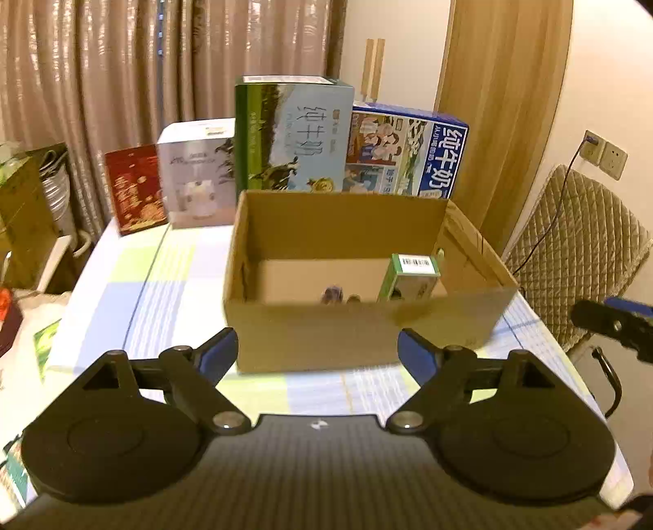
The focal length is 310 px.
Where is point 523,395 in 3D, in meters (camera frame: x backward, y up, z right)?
(-0.059, -0.035, 0.052)

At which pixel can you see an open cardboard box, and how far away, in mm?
(355, 334), 304 mm

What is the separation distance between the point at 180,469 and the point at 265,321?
0.768 feet

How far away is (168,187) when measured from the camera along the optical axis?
486 millimetres

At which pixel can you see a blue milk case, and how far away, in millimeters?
(408, 155), 590 millimeters

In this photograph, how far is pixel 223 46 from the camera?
1051mm

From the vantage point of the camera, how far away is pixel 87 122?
1.01 m

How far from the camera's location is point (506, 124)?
0.69m

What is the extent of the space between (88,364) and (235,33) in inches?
52.06

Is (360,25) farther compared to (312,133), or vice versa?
(360,25)

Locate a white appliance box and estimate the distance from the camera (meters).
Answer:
[196, 175], 0.486 meters

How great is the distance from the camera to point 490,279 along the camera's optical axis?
1.182 feet

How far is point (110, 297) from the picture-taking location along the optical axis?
1.291ft

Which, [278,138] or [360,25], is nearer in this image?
[278,138]

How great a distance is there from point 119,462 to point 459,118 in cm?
82.3

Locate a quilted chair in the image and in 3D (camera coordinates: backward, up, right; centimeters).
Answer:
[571, 253], at (-66.7, 1.4, 74.9)

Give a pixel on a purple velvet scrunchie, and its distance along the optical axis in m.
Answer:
(337, 294), 0.405 m

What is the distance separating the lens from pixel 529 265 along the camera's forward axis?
82.7 cm

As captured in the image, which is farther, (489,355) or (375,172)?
(375,172)

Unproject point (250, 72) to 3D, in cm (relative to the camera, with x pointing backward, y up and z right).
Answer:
(-112.6, 81.0, -29.7)

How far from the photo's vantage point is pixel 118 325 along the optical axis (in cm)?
35.8

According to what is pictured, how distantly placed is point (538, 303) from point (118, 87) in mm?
1892

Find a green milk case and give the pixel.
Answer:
(294, 135)
